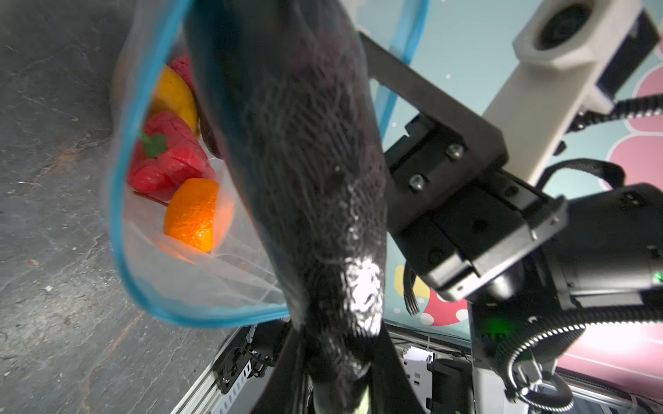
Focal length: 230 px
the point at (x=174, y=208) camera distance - 0.182 meters
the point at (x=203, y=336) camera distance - 0.357 meters
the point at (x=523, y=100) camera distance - 0.123 meters
